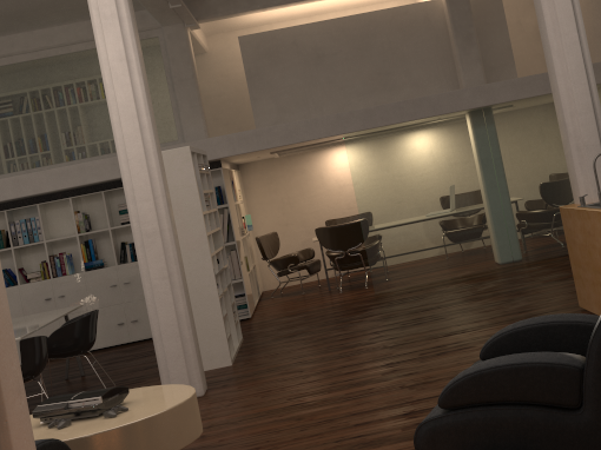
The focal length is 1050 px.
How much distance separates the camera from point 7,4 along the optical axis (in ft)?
49.5

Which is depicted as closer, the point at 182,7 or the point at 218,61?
the point at 182,7

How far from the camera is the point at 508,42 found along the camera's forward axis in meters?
17.9

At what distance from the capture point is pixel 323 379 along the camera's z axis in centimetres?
1069

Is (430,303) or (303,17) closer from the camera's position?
(430,303)

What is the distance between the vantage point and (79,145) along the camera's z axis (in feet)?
57.9

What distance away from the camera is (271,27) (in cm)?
2128

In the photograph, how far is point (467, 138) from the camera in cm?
1691

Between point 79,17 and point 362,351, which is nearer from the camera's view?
point 362,351

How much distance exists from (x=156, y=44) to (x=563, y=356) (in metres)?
13.1

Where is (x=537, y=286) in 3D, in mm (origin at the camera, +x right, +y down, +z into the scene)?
(3202, 836, 14005)

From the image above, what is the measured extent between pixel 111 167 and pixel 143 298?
217cm

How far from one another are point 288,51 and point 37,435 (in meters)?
11.2

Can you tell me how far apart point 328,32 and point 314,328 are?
5.80 m

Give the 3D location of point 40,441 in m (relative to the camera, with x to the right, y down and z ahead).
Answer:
(-1.50, 1.25, 6.31)

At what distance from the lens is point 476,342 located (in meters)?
10.9

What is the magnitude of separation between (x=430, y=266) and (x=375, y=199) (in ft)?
4.65

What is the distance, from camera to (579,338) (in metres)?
6.57

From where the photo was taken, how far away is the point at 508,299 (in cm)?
1340

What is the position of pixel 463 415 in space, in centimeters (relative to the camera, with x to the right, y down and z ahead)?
(89, 103, 570)

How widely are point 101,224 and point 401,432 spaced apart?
10.4 metres

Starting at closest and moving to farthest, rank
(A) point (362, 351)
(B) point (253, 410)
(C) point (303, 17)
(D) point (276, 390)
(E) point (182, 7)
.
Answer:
(B) point (253, 410), (D) point (276, 390), (A) point (362, 351), (E) point (182, 7), (C) point (303, 17)

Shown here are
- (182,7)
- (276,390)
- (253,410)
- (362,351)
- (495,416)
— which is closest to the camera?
(495,416)
